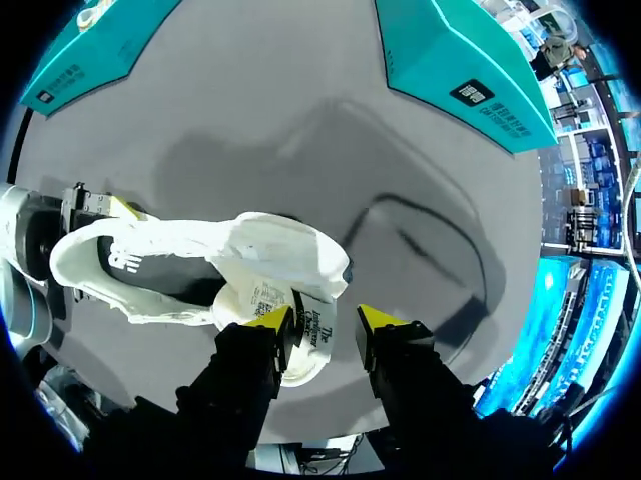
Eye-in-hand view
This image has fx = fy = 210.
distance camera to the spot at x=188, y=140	19 centimetres
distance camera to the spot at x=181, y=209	20 centimetres
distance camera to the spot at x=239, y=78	20 centimetres
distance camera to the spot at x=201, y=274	20 centimetres
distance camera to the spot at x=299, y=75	22 centimetres
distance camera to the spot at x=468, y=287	30 centimetres
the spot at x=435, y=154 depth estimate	27 centimetres
